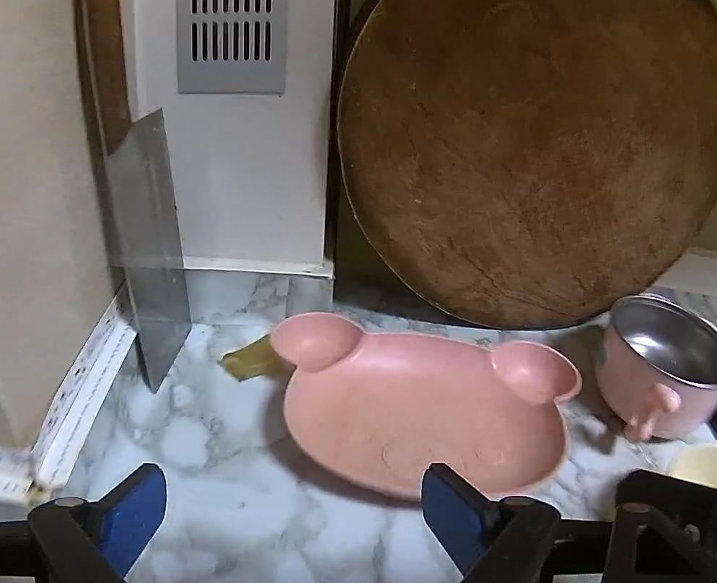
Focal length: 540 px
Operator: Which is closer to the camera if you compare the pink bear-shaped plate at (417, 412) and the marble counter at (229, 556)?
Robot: The marble counter.
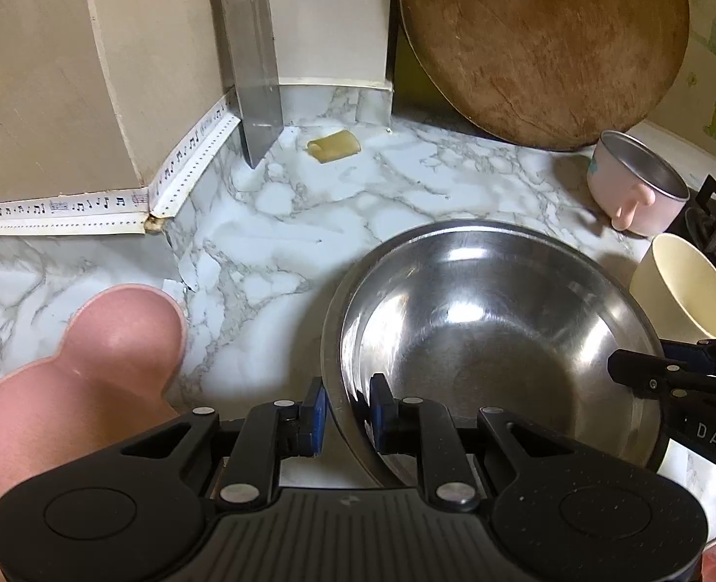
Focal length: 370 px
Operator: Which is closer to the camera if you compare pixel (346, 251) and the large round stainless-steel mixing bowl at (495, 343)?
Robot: The large round stainless-steel mixing bowl at (495, 343).
